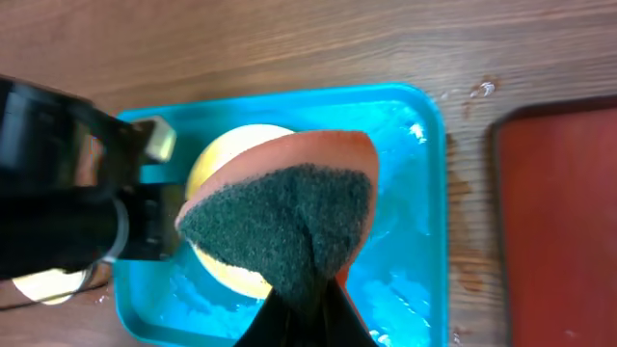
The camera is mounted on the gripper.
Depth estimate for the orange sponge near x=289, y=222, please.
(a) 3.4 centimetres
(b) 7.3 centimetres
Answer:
b
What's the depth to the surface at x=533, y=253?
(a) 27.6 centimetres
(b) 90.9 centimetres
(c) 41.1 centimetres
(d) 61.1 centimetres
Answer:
a
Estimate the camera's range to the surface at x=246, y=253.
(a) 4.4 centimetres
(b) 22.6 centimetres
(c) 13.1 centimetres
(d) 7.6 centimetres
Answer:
d
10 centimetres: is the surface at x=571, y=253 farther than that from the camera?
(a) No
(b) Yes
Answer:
b
